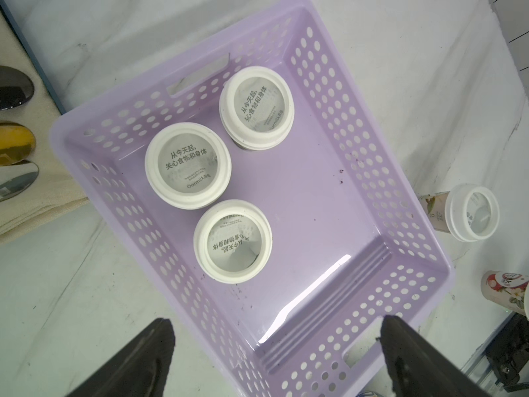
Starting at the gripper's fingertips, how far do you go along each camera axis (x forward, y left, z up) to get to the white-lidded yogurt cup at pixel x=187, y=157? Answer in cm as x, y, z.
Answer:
(9.4, 6.9, 8.3)
